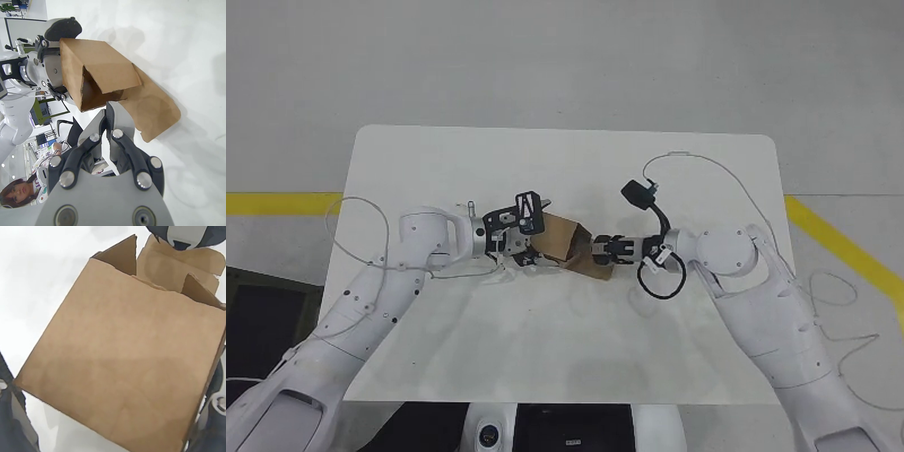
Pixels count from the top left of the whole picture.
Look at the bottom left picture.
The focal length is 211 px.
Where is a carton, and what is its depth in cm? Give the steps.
Pixel: (125, 347)
Edge pixels: (62, 302), (206, 390)
Span in pixels = √((206 - 62)² + (390 - 302)²) = 169 px
Physical span ≈ 8.0 cm
Depth = focal length · physical span / span in pixels = 211 · 8.0 / 169 = 10.0 cm
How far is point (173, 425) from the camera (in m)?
0.086
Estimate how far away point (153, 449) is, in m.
0.084
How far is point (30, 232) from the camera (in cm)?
23.5
